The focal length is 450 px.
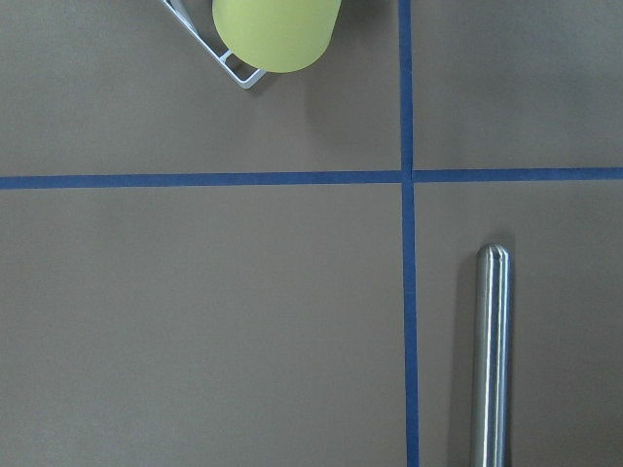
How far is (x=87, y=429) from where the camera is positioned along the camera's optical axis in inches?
14.20

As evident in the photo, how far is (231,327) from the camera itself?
0.362m

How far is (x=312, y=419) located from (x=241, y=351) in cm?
7.9

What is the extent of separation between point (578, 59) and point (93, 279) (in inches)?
16.85

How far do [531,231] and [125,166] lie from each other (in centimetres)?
33.0

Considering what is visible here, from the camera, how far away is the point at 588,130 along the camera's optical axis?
0.364m

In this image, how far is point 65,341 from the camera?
0.361m

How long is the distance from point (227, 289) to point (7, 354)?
0.184m

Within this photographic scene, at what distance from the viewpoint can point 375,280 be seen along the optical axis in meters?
0.362

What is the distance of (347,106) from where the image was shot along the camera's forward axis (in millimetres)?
363

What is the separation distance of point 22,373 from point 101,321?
2.99 inches

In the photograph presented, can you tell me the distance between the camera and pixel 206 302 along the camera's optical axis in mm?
362

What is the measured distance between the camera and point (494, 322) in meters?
0.347

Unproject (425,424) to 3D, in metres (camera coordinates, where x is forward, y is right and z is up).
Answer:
(0.362, 0.091, -0.151)

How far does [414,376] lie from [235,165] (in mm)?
221

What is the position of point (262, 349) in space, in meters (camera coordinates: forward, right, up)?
(0.362, -0.040, -0.091)

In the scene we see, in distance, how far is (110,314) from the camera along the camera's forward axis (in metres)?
0.361

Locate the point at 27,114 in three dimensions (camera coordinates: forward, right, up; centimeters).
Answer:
(36.2, -22.8, 9.8)
